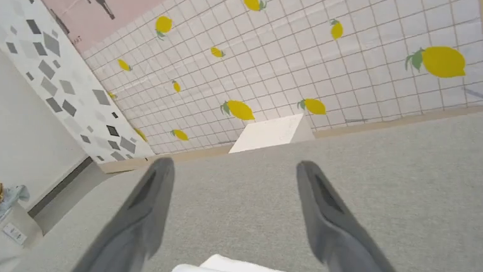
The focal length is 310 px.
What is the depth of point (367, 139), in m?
0.36
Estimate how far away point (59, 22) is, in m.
1.22
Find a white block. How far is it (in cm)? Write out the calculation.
Position in the image: (285, 129)
Opposite edges: (238, 137), (309, 126)
Span in the image = √((309 - 238)² + (137 - 126)²) = 72 px
Real span ≈ 23.7 cm
Distance from the camera = focal length · real span / span in the image = 310 · 23.7 / 72 = 102.0 cm
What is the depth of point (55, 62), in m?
1.39
